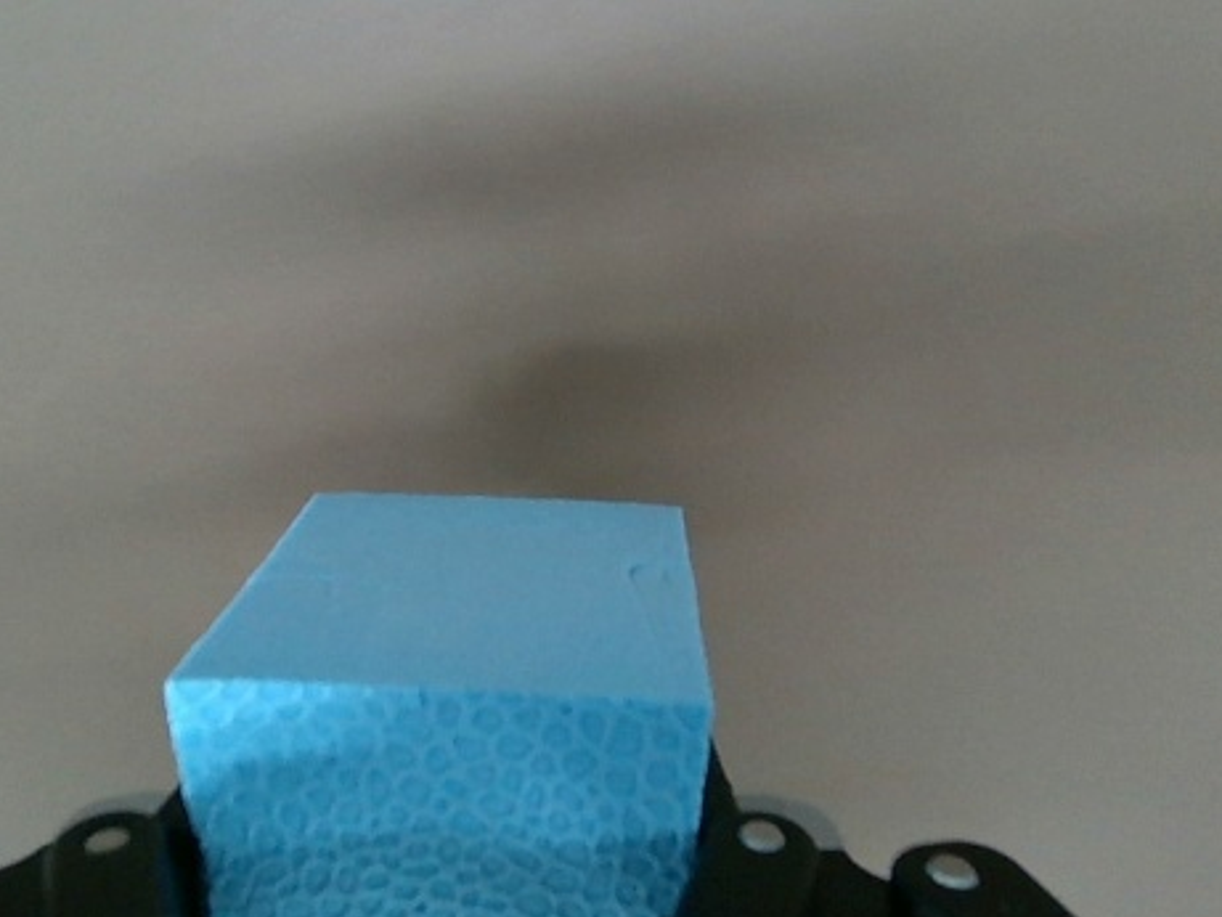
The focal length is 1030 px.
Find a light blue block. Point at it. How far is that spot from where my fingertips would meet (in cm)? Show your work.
Where the fingertips would meet: pixel (473, 736), depth ≈ 16.4 cm
Light blue block: pixel (444, 714), depth ≈ 11.2 cm
Ahead = object depth - fingertip depth = 11.2 - 16.4 = -5.2 cm
Right of the fingertips ≈ 0.0 cm
Down from the fingertips ≈ -2.2 cm
Total distance = sqrt(ahead^2 + right^2 + down^2) = sqrt((-5.2)^2 + 0.0^2 + (-2.2)^2) = 5.6 cm
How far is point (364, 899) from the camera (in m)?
0.116
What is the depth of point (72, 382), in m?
0.287
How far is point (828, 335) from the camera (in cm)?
27.5
